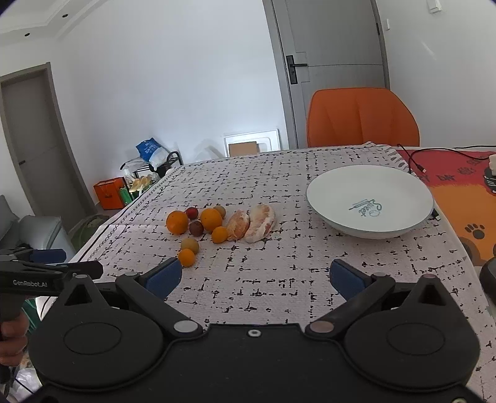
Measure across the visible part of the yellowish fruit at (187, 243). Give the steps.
Physical size ≈ 2.9 cm
Edges: (181, 241), (199, 247)
Size in pixels = √((199 - 181)² + (247 - 241)²) = 19 px
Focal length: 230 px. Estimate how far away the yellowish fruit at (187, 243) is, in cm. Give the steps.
Depth = focal length × physical size / size in pixels = 230 × 2.9 / 19 = 35.1 cm
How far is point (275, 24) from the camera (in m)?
1.35
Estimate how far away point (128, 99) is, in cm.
183.7
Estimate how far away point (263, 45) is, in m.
1.46
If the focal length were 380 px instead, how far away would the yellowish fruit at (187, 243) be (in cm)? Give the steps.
Depth = focal length × physical size / size in pixels = 380 × 2.9 / 19 = 58.0 cm
